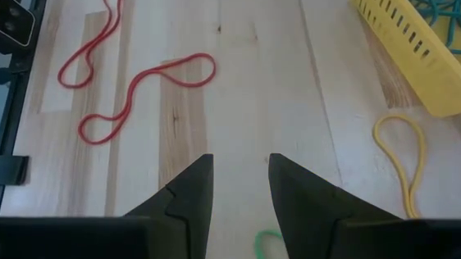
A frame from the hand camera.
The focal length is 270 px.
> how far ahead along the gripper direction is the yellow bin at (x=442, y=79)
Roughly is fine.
about 6 centimeters
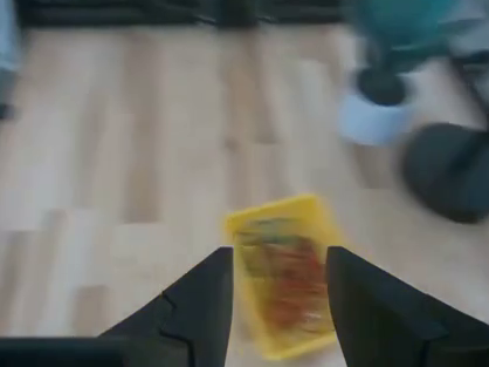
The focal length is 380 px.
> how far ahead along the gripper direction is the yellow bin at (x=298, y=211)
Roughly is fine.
about 30 centimeters
